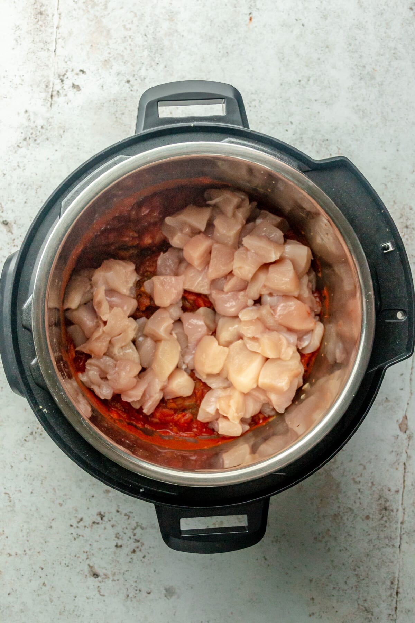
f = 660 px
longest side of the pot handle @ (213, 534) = 3.1in.
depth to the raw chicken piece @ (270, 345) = 19.6in.
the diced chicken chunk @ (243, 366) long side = 1.6in.
